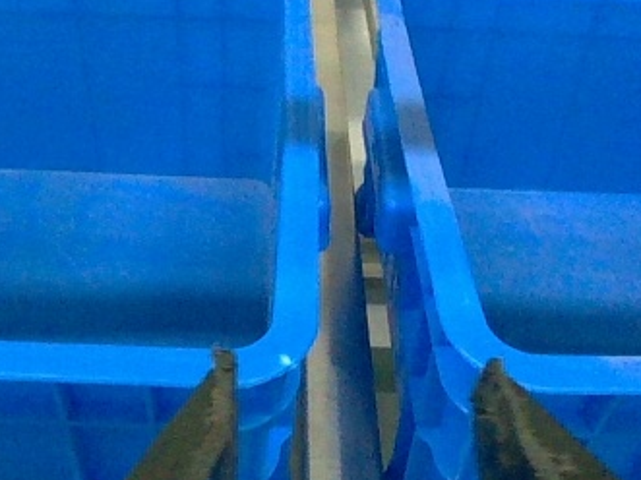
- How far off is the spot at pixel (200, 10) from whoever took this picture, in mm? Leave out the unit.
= 479
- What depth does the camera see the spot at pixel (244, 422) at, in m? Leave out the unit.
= 0.252
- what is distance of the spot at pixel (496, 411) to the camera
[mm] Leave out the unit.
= 93
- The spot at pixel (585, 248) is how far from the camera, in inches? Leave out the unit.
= 21.5
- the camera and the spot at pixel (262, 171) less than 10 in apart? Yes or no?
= No.
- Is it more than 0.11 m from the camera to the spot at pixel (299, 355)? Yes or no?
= Yes.
